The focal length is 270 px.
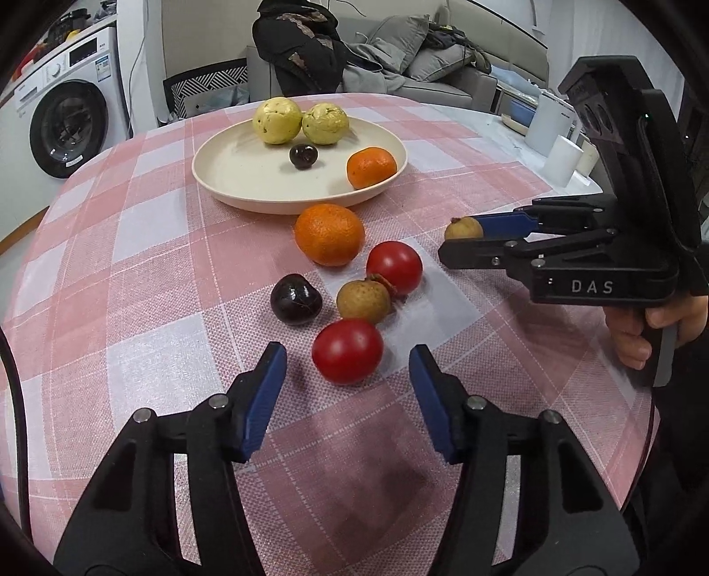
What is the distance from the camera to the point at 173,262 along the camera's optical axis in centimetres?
15.8

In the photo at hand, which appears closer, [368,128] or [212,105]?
[368,128]

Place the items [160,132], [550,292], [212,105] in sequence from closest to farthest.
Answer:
[550,292]
[160,132]
[212,105]

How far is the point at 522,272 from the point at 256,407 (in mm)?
132

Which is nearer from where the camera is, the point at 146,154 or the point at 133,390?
the point at 133,390

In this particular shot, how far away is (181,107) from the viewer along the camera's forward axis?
1.23 metres

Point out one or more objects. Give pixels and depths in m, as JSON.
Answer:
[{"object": "cream plate", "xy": [231, 177], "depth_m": 0.220}, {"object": "dark plum", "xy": [295, 298], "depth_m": 0.128}, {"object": "brown longan", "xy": [364, 301], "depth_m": 0.128}, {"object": "pink checked round table", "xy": [132, 265], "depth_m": 0.153}]

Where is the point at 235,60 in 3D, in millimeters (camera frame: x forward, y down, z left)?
(1200, -1368, 708)

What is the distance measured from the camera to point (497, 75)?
1.36m

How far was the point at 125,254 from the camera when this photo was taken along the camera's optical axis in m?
0.16

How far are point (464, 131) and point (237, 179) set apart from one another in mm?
378

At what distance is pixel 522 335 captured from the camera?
14.6 centimetres

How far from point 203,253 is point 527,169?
1.433ft

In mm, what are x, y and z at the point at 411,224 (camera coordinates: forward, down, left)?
(201, -40, -48)

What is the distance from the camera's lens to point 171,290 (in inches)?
5.71

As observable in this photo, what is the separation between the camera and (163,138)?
0.989ft

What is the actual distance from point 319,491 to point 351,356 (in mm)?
63

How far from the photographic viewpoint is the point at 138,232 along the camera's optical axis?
0.17m
